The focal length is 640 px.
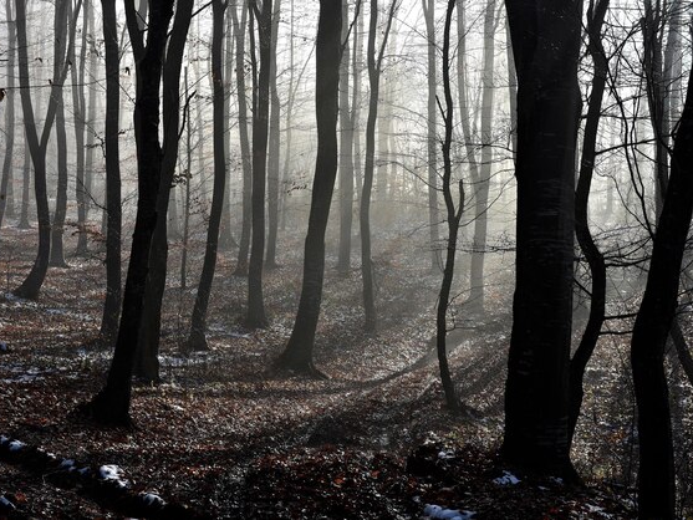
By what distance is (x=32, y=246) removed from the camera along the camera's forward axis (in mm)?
28520

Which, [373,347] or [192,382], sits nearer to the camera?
[192,382]

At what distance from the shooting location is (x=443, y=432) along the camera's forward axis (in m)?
11.5

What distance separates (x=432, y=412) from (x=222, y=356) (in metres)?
5.20

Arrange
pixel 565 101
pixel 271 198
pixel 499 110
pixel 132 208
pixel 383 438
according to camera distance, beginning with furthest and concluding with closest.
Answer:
pixel 132 208 > pixel 499 110 > pixel 271 198 > pixel 383 438 > pixel 565 101

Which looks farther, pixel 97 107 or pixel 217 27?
pixel 97 107

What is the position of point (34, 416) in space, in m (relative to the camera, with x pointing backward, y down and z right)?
(-7.86, 1.94, -3.87)

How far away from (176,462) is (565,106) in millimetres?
5768

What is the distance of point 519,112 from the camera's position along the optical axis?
6946 mm

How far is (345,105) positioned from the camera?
28269 millimetres

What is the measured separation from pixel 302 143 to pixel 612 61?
43032 mm

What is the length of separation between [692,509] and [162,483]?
8.32 meters

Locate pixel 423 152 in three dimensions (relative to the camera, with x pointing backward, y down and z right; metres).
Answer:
(-45.32, -7.61, 5.45)

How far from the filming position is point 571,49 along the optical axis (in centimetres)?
679

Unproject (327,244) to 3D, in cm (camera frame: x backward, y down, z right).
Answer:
(-3299, -80, -97)

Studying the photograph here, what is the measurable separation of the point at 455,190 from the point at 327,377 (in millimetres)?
27533

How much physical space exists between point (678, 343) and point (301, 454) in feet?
22.9

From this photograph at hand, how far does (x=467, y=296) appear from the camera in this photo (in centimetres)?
2496

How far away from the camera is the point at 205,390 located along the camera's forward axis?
1192cm

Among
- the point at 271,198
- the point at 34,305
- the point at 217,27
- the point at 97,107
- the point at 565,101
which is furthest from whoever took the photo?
the point at 97,107

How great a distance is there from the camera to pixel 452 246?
12.0m

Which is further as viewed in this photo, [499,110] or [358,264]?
[499,110]

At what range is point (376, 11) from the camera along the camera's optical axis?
19.8 m
